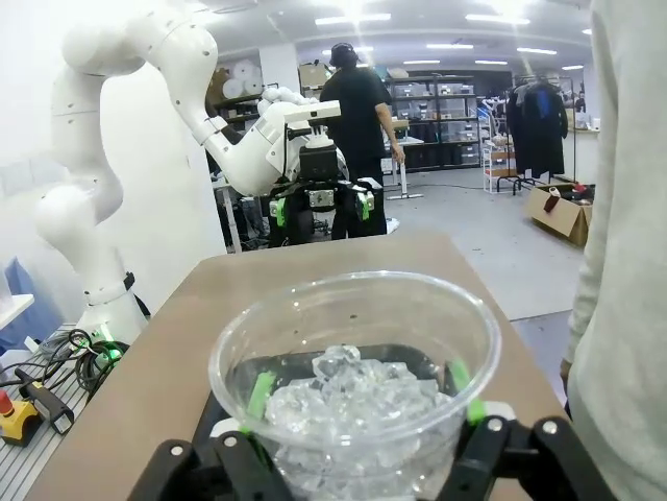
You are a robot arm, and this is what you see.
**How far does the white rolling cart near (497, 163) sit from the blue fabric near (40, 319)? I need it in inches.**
~196.6 in

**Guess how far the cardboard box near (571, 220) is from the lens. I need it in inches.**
~106.1 in

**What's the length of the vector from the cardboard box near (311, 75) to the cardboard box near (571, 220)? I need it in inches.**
~160.6 in

